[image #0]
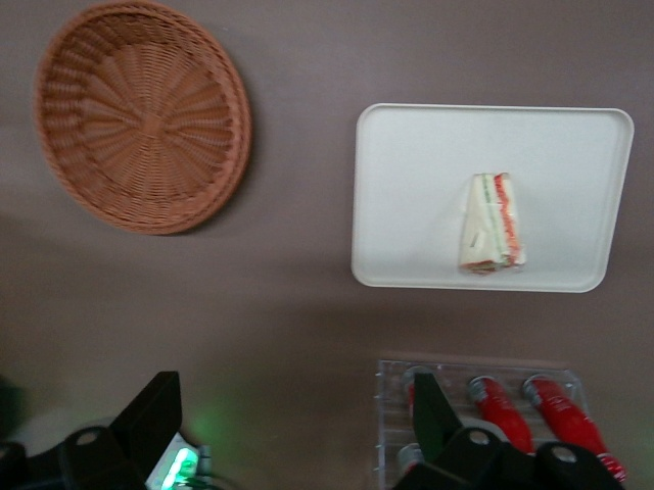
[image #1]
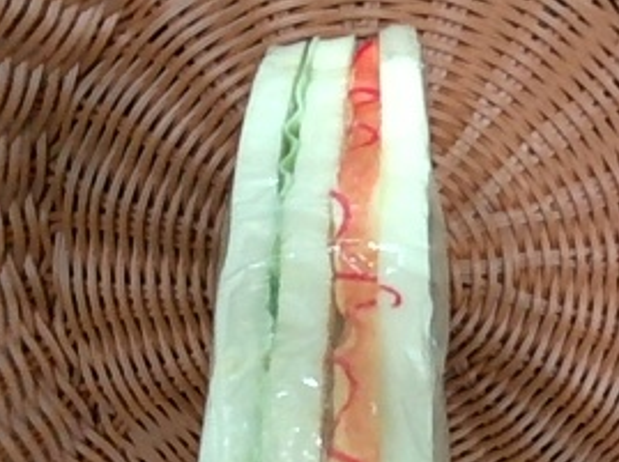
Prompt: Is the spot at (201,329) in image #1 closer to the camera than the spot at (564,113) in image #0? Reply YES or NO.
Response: YES

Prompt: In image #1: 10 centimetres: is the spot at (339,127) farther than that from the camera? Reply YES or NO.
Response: YES

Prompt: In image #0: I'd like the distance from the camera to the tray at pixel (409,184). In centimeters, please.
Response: 57.4

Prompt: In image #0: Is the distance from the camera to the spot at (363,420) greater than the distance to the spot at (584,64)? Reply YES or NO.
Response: YES

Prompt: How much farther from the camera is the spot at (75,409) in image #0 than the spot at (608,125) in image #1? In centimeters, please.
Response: 42.6

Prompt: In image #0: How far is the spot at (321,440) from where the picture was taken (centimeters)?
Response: 68.8

